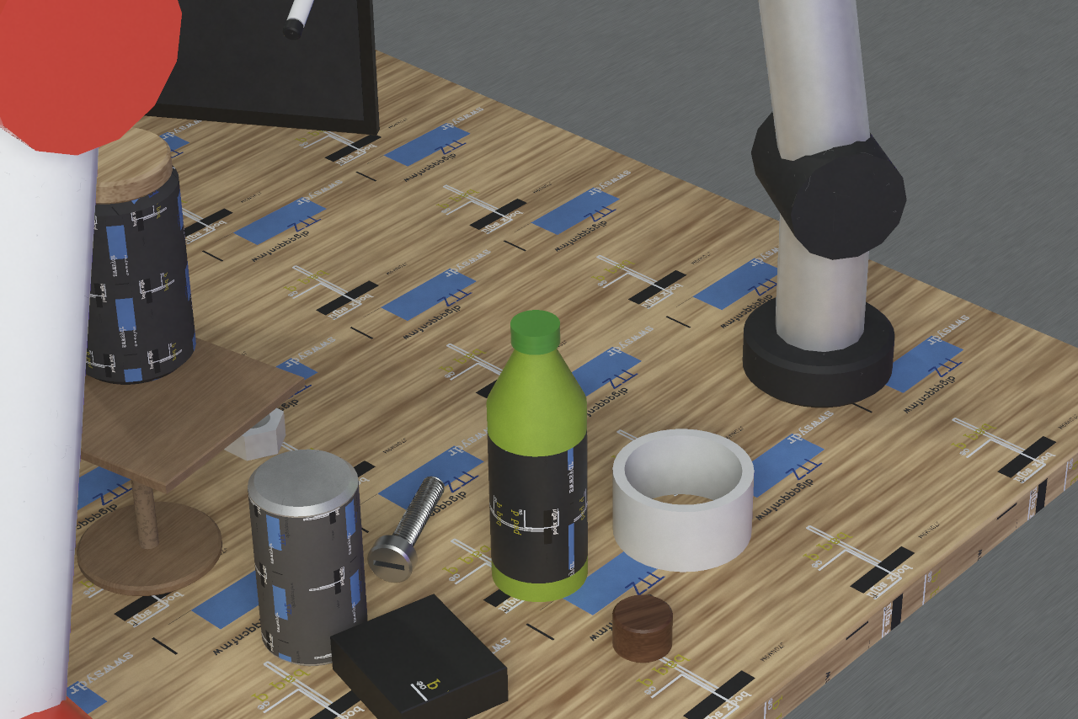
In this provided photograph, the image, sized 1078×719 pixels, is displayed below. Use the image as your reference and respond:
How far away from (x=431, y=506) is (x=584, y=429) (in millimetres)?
153

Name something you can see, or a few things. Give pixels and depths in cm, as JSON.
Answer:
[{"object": "cylinder", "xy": [642, 628], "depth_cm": 156.4}, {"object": "bottle", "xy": [537, 467], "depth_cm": 156.9}]

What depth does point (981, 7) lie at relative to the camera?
412.1cm

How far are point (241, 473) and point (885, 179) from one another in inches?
18.76

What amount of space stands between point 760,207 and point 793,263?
6.059 feet

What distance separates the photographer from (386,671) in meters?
1.532

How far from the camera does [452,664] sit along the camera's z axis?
1.536m

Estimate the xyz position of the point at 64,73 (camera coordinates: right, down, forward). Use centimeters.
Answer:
(-20.9, -12.6, 113.3)

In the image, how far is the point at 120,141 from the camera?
156.7 cm

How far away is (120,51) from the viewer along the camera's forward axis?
1.149 m

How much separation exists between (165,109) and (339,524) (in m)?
0.472

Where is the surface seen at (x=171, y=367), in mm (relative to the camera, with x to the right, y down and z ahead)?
(-229, 5, 1606)

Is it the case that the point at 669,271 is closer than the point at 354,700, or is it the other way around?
the point at 354,700

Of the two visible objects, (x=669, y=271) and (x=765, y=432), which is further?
(x=669, y=271)

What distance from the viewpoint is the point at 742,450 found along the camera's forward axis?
1.679 metres

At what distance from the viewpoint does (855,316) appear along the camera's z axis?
5.884 ft

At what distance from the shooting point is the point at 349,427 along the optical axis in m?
1.791

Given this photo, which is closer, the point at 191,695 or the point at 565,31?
the point at 191,695
